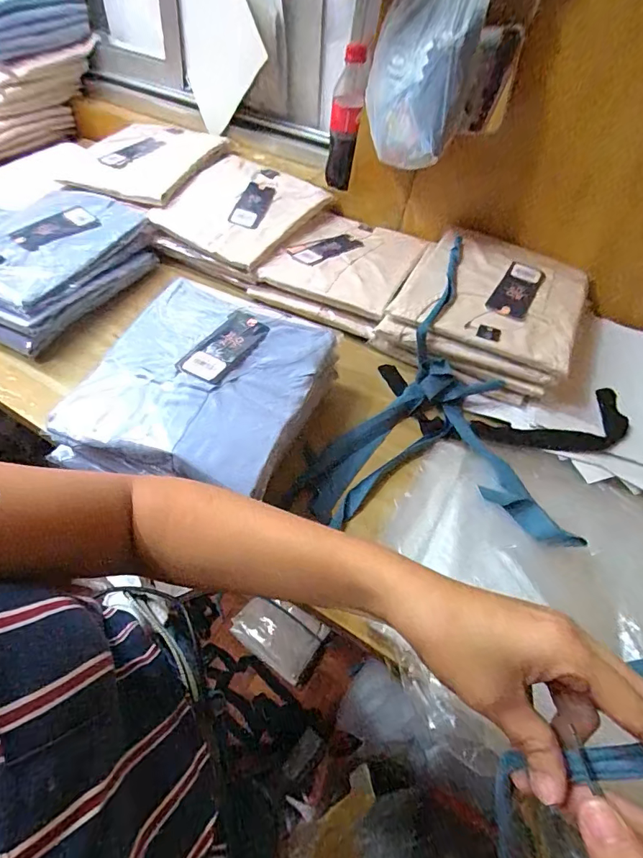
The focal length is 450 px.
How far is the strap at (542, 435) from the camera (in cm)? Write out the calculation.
Edge pixels: (472, 430), (616, 398)
Actual span ≈ 17.7 cm
Span in the image = √((616 - 472)² + (430 - 398)²) = 148 px
Depth = focal length · actual span / span in the image = 450 · 17.7 / 148 = 53.8 cm
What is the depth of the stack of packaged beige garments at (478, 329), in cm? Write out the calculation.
Edge pixels: (390, 302), (572, 358)
Actual span ≈ 25.9 cm
Span in the image = √((572 - 390)² + (358 - 302)²) = 190 px
Depth = focal length · actual span / span in the image = 450 · 25.9 / 190 = 61.3 cm
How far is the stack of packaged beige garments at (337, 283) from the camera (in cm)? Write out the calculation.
Edge pixels: (247, 293), (427, 243)
Actual span ≈ 28.8 cm
Span in the image = √((427 - 247)² + (293 - 243)²) = 187 px
Depth = focal length · actual span / span in the image = 450 · 28.8 / 187 = 69.3 cm
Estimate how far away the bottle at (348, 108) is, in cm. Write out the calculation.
Edge pixels: (355, 42), (336, 189)
Actual span ≈ 23.8 cm
Span in the image = √((355 - 336)² + (189 - 42)²) = 148 px
Depth = focal length · actual span / span in the image = 450 · 23.8 / 148 = 72.4 cm
